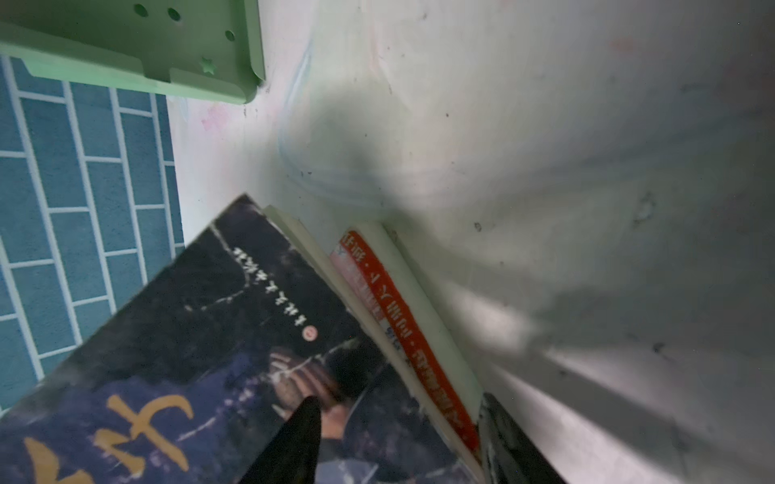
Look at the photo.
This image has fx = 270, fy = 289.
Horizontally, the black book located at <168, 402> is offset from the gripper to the left.
